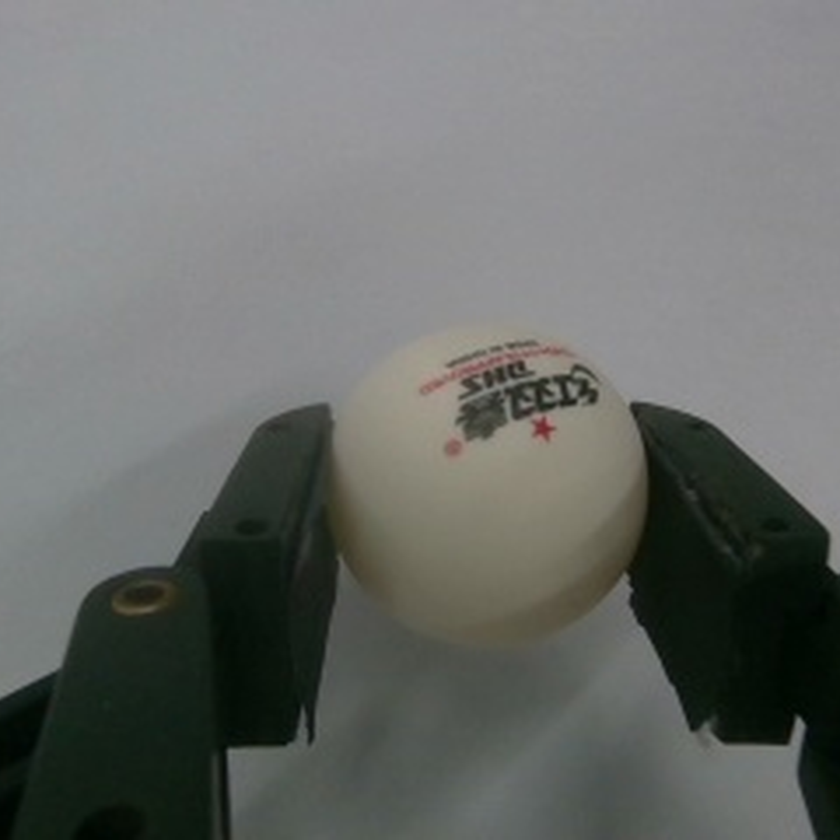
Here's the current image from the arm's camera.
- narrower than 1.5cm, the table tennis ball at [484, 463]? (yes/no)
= no
